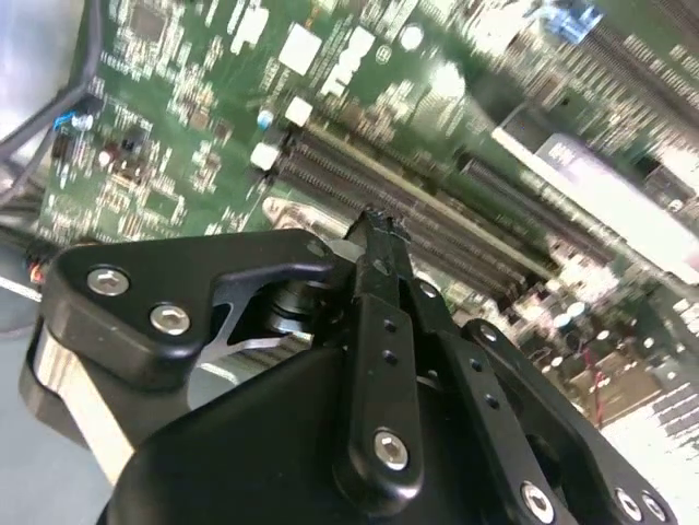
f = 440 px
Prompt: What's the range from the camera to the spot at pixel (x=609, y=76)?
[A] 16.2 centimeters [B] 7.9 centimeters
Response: A

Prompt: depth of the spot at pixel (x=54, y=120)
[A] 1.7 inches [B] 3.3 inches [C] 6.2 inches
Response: C

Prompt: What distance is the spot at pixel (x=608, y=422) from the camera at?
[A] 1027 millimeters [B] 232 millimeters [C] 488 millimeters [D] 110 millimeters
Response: B

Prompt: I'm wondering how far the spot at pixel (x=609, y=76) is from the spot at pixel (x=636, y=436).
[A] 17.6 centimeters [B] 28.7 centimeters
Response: A

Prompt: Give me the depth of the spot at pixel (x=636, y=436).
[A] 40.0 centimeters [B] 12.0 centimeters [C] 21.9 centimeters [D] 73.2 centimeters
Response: C

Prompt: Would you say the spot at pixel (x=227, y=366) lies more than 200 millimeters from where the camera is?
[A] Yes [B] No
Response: A

